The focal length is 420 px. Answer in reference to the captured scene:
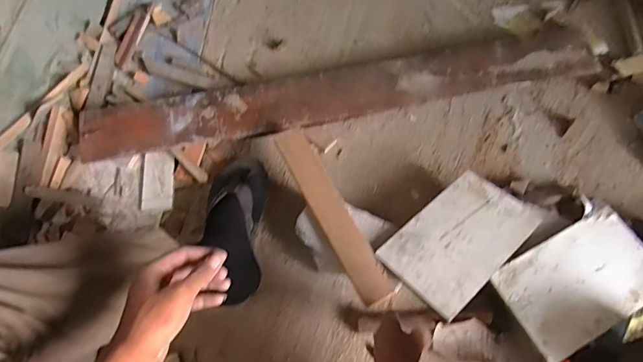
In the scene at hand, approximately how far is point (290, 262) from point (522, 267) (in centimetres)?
38.6

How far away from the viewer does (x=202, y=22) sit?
1005mm

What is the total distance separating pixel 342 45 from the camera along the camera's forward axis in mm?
982

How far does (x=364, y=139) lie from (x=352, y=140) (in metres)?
0.026

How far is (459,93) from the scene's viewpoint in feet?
2.861

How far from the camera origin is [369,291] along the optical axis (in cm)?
65.7

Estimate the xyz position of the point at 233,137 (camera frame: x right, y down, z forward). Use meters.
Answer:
(-0.169, -0.084, 0.817)

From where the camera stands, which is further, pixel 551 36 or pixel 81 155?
pixel 551 36

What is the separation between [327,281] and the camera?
743 mm

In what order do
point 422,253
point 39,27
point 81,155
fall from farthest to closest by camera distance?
1. point 39,27
2. point 81,155
3. point 422,253

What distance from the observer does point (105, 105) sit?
88.0 centimetres

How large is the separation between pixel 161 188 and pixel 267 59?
1.239 ft

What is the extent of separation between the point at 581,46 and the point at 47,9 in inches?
45.66

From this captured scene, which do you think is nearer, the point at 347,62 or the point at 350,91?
the point at 350,91

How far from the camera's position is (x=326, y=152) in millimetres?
852

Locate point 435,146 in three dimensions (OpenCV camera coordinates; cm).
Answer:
(23.1, -6.9, 86.1)

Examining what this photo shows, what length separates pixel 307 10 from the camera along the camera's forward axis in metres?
1.025

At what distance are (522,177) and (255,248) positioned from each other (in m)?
0.527

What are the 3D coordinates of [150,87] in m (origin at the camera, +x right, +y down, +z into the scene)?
(-0.369, -0.202, 0.914)

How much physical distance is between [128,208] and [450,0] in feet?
2.833

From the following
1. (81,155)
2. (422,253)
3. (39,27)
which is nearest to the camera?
(422,253)

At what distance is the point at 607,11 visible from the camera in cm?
99.0

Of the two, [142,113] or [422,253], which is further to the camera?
[142,113]
